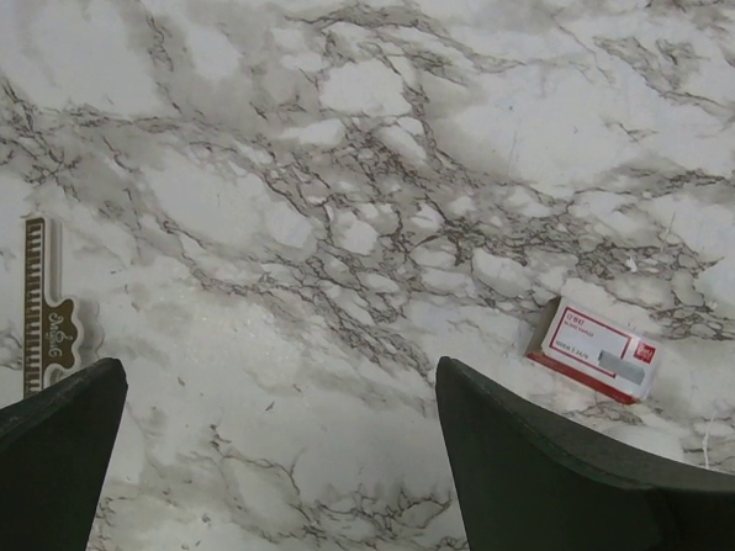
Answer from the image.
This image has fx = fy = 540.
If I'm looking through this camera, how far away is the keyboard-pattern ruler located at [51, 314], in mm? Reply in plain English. From the lens, the keyboard-pattern ruler located at [51, 314] is about 312 mm away.
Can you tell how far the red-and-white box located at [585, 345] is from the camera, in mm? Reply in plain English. Looking through the camera, the red-and-white box located at [585, 345] is about 310 mm away.
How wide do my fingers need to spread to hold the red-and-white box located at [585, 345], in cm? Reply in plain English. A grasp on the red-and-white box located at [585, 345] requires a jaw opening of about 4.0 cm.
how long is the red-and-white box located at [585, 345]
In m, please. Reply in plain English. Tip to tip, the red-and-white box located at [585, 345] measures about 0.072 m.
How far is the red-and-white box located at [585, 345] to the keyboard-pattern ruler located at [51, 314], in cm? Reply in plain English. As the crow flies, the red-and-white box located at [585, 345] to the keyboard-pattern ruler located at [51, 314] is 31.3 cm.
